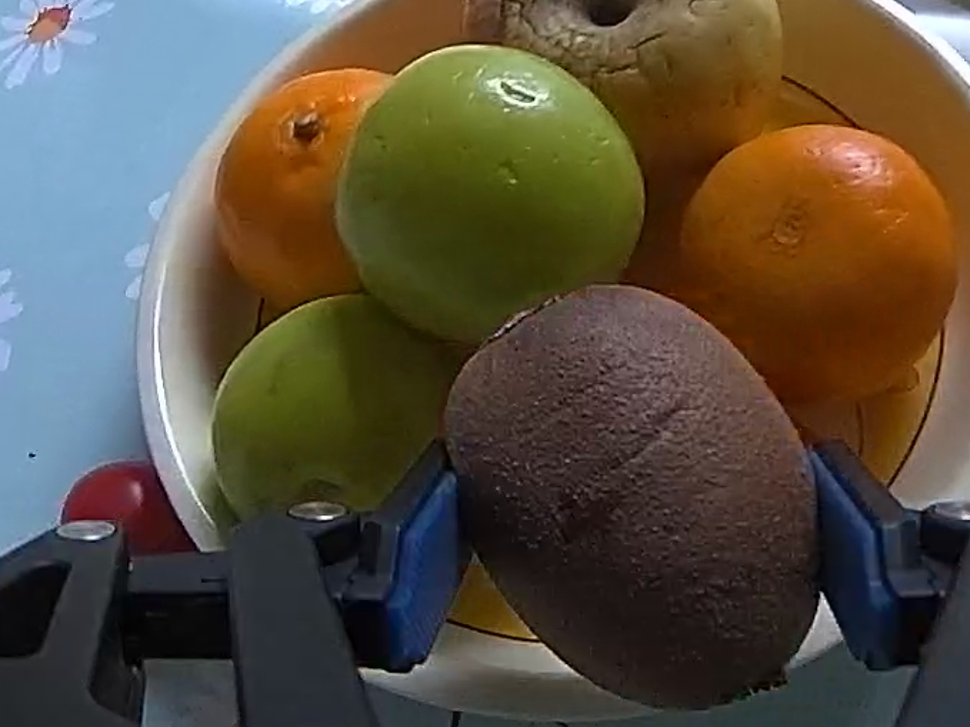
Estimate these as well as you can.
The white bowl near x=860, y=63 is the target. Which way does the brown kiwi near x=637, y=494 have to move in the image to reach it, right or left?
right
if the fingers only open to 10 cm, is the brown kiwi near x=637, y=494 narrow enough for them? True or false?
true
Tell me whether the brown kiwi near x=637, y=494 has to head closer to the camera or farther from the camera to reach the white bowl near x=860, y=63.
farther
The white bowl near x=860, y=63 remains still. In the picture, must the brown kiwi near x=637, y=494 travel down or up to get to it?
up
